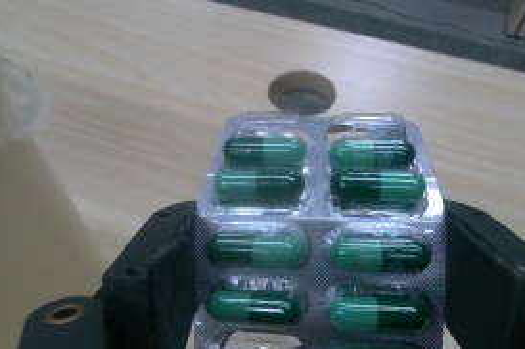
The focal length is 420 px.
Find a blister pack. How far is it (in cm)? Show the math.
Position in the image: (319, 231)
Edge pixels: (196, 249), (445, 257)
Size in pixels = sqrt((445 - 196)**2 + (257 - 249)**2) = 249 px
Physical size ~ 5.3 cm
Distance from the camera = focal length * physical size / size in pixels = 420 * 5.3 / 249 = 8.9 cm
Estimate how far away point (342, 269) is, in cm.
8.7
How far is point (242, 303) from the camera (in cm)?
8.8
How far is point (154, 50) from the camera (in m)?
0.33
